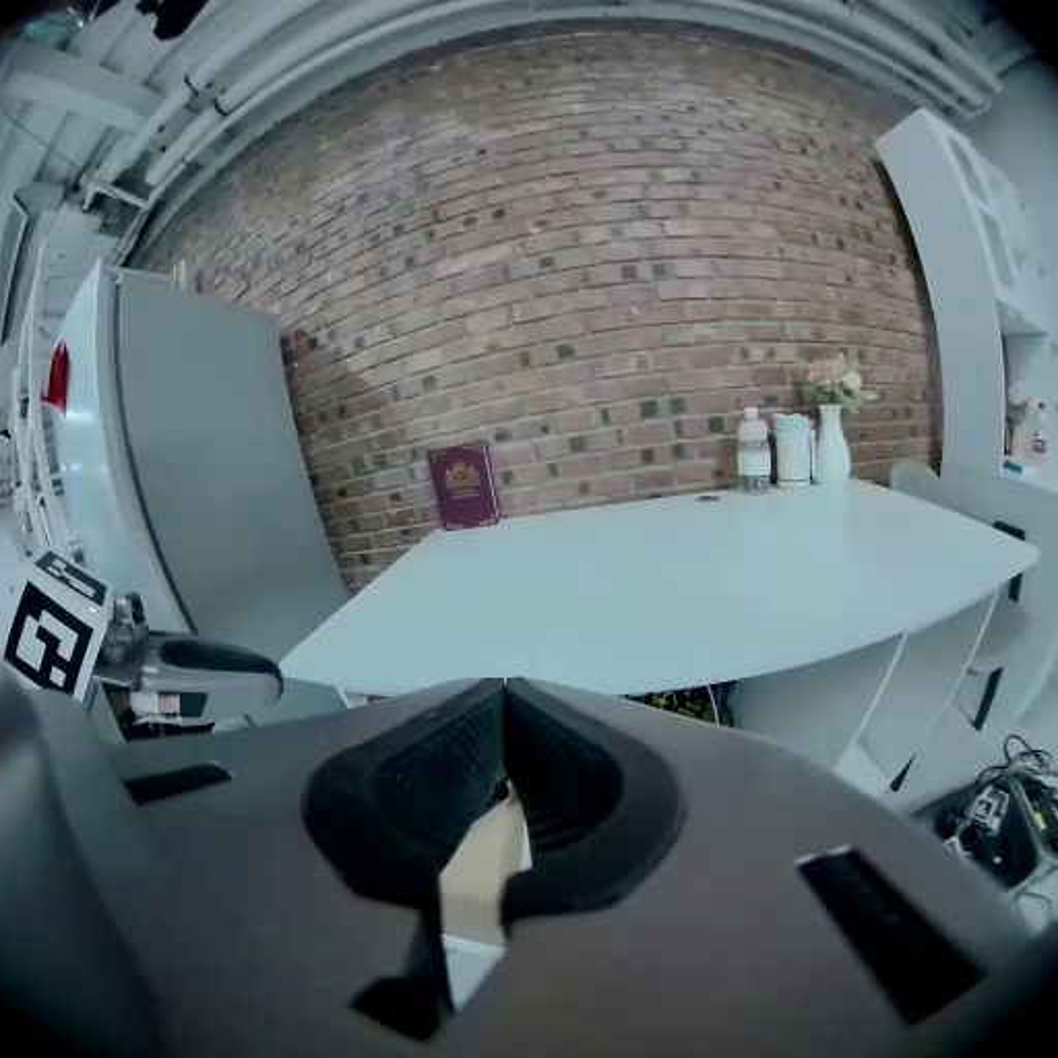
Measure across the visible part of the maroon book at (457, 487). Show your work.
True span ≈ 15.7 cm
Endpoints: (435, 492), (492, 481)
Span in pixels = √((492 − 435)² + (492 − 481)²) = 58 px
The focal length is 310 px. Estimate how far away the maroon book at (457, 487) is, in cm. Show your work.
Depth = focal length × true span / span in pixels = 310 × 15.7 / 58 = 83.9 cm
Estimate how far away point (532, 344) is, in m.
0.715
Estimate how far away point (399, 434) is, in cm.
83.5
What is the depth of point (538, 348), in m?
0.716
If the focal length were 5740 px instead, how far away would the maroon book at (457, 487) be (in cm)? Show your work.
Depth = focal length × true span / span in pixels = 5740 × 15.7 / 58 = 1553.8 cm
